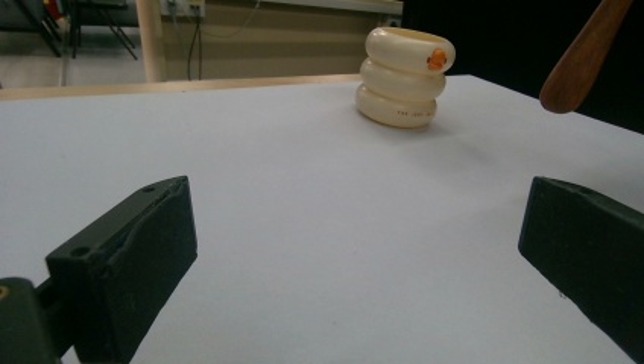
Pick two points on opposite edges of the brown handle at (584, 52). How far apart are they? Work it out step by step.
Physical size ~ 2.5 cm
Opposite edges: (571, 44), (602, 63)
Size in the image = sqrt((602 - 571)**2 + (63 - 44)**2) = 36 px
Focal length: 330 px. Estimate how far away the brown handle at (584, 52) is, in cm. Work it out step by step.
Depth = focal length * physical size / size in the image = 330 * 2.5 / 36 = 22.9 cm
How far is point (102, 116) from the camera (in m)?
0.321
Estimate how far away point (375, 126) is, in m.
0.393
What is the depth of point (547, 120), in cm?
50.8
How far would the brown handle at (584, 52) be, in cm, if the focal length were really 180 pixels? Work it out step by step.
Depth = focal length * physical size / size in the image = 180 * 2.5 / 36 = 12.5 cm
